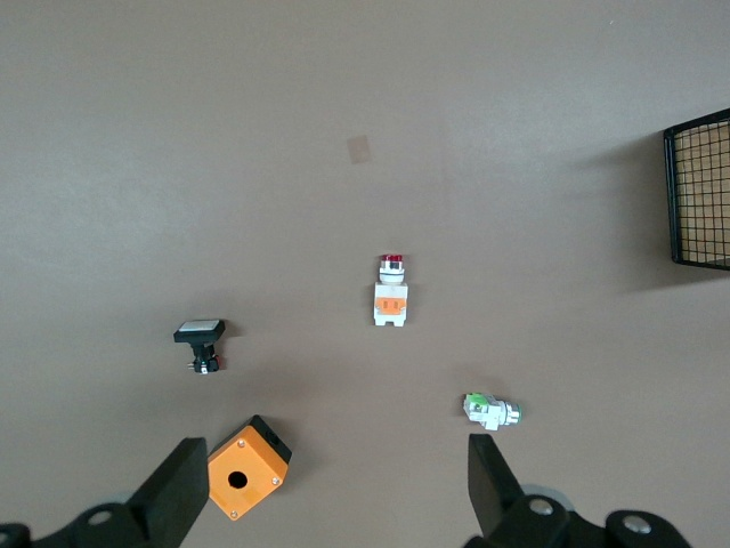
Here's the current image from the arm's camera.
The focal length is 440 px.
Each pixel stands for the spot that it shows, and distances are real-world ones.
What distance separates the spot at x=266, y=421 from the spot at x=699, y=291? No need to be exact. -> 555 millimetres
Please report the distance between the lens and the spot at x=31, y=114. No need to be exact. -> 501 millimetres
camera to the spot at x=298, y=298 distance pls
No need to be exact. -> 532 millimetres
